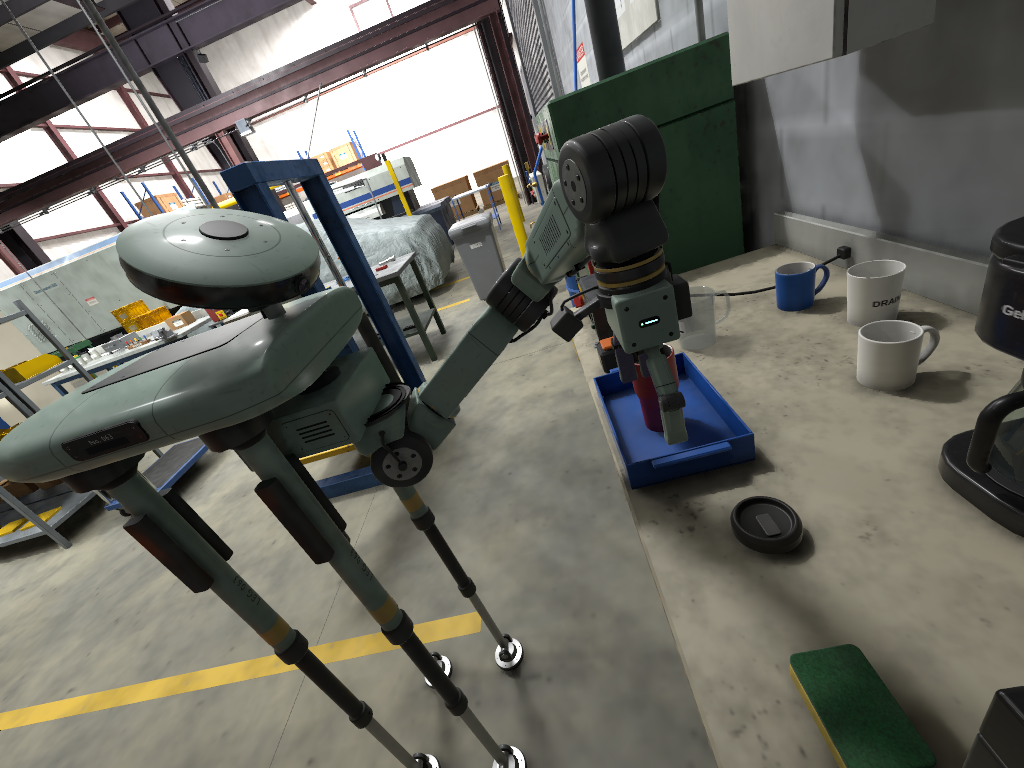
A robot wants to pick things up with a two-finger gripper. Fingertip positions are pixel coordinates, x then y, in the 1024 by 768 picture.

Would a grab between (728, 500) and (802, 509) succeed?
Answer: No

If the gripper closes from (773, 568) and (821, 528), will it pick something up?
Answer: No

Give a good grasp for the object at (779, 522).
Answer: [[727, 527], [806, 535]]

